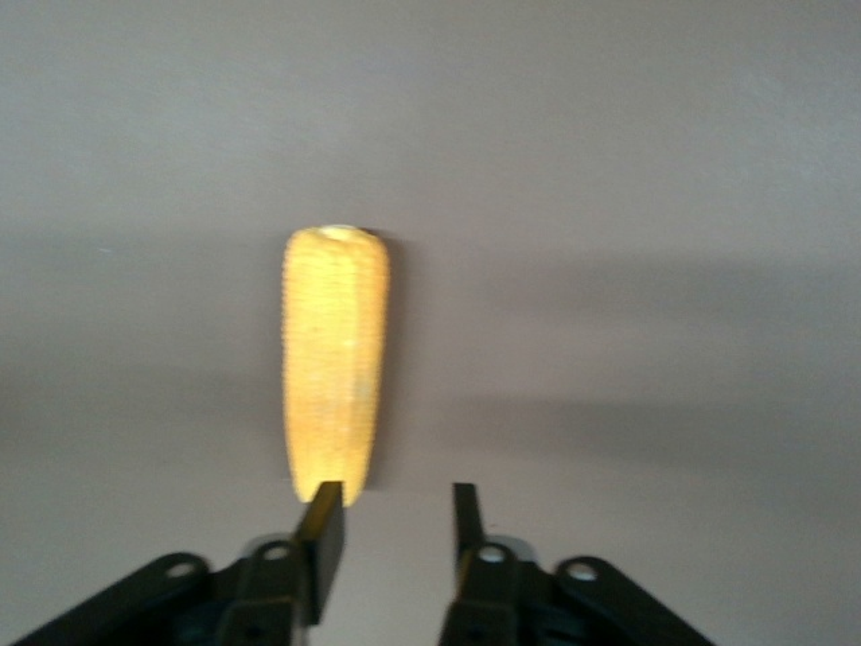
From the hand's current position, the corn at (338, 364) is to the left.
In the end effector's frame, the corn at (338, 364)'s up/down displacement from the approach line is 0.029 m up.
The approach-axis offset between the TCP and the corn at (338, 364) is 0.102 m.
